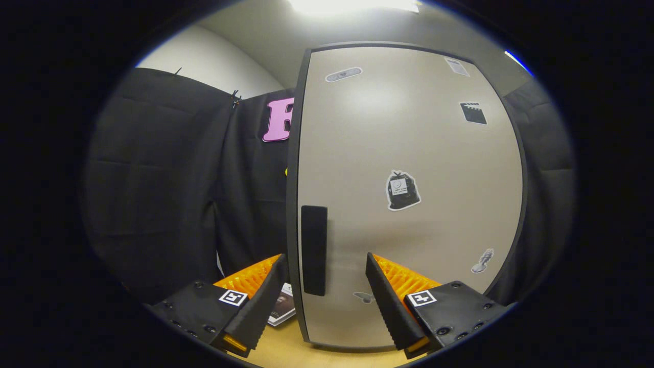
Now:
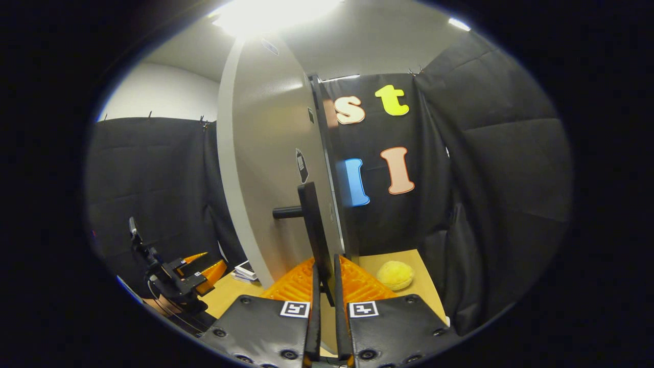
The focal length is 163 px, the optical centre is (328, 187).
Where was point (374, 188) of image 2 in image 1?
hidden
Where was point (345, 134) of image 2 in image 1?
hidden
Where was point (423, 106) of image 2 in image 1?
hidden
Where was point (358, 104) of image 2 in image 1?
hidden
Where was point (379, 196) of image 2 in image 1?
hidden
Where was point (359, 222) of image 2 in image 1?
hidden
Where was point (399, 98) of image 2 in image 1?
hidden
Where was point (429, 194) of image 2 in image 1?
hidden
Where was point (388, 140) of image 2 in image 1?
hidden
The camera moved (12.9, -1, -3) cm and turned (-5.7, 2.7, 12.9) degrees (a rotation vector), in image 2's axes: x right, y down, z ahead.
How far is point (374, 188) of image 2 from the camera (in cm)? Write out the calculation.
Same point in image 1: hidden, so can't triangulate
Depth by eye ≈ 92.9 cm
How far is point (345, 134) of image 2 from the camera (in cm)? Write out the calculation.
Same point in image 1: hidden, so can't triangulate
Depth by eye ≈ 93.1 cm
